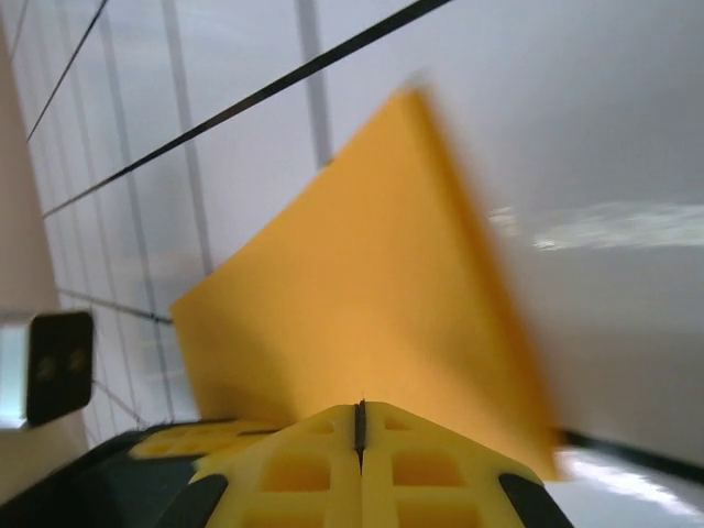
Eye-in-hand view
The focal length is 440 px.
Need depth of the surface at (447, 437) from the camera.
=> 7.4 cm or so.
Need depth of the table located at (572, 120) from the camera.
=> 8.3 cm or so.
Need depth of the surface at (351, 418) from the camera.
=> 8.2 cm or so.
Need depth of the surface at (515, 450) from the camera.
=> 10.4 cm or so.
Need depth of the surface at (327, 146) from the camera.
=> 13.6 cm or so.
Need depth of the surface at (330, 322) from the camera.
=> 15.0 cm or so.
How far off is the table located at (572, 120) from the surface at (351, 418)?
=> 7.1 cm or so.
